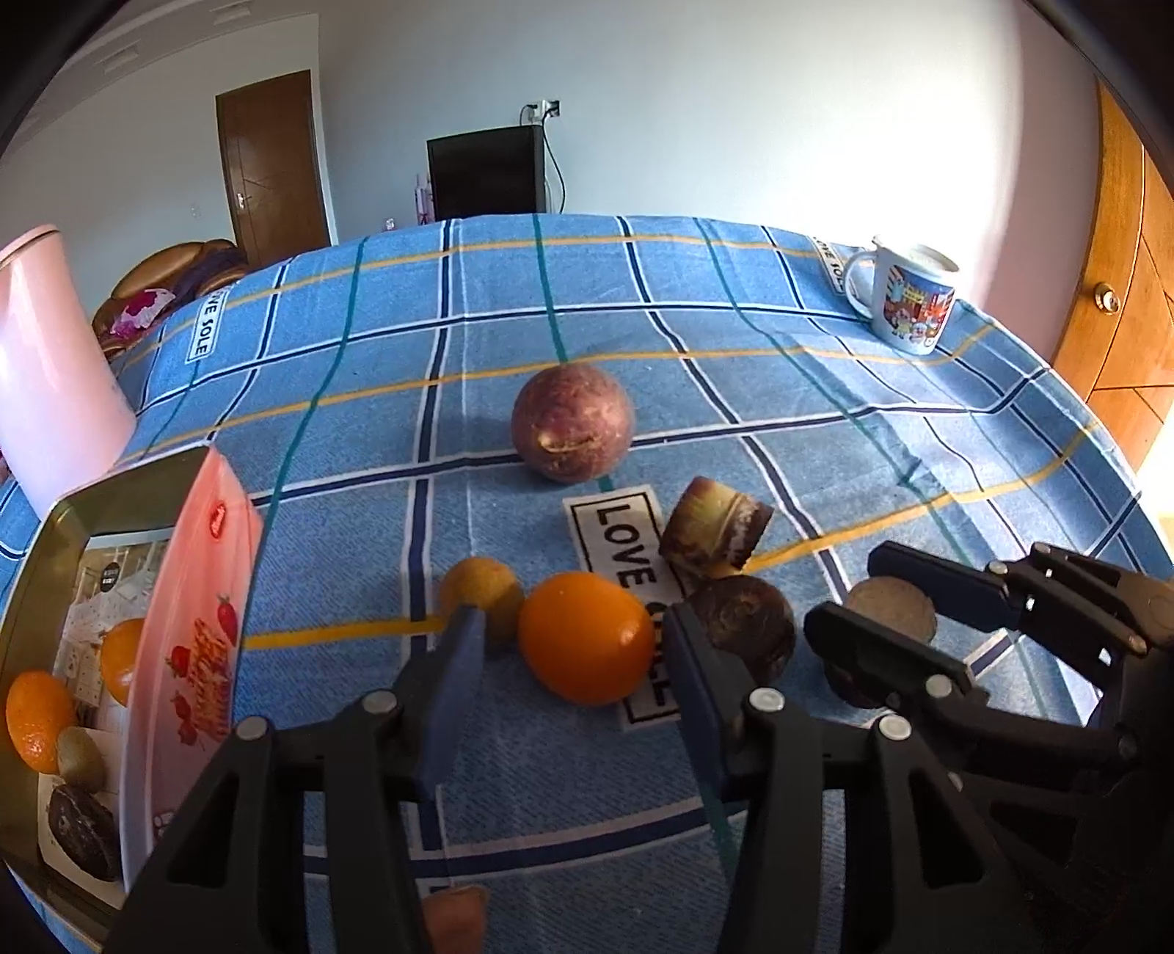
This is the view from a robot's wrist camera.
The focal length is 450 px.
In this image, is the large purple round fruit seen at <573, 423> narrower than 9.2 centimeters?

Yes.

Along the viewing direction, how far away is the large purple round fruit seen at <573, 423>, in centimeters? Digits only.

16.0

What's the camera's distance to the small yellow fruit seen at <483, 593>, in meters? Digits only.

0.127

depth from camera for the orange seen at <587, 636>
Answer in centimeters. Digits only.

11.0

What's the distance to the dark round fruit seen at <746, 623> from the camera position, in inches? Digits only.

4.6

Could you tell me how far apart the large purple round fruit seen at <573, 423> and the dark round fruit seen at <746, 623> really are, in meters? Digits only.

0.090

